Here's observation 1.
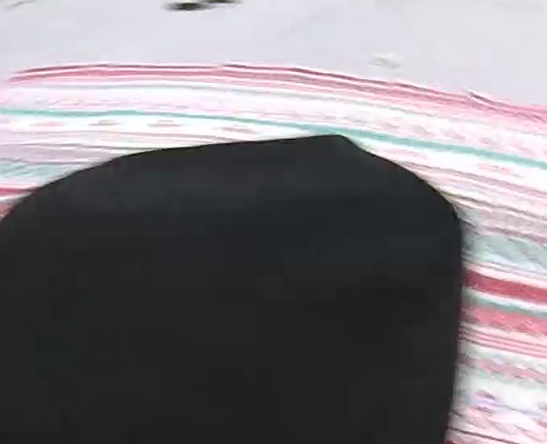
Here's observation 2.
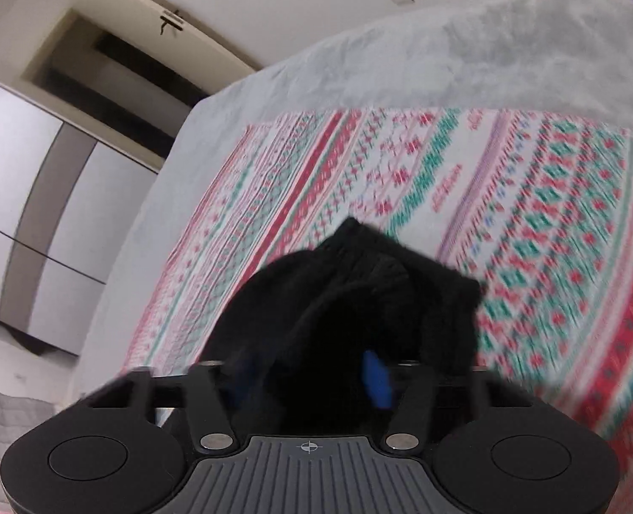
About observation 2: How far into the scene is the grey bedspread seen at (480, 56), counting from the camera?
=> approx. 18.8 cm
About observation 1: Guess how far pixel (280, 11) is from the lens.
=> approx. 87.5 cm
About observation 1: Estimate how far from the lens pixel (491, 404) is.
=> approx. 22.0 cm
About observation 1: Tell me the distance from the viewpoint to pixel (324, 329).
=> approx. 21.2 cm
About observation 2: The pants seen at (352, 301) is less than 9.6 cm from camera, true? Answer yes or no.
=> no
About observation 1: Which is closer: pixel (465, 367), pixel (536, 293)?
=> pixel (465, 367)
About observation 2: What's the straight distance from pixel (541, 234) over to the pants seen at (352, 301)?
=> approx. 9.8 cm
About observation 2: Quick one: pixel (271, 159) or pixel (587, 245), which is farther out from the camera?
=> pixel (271, 159)
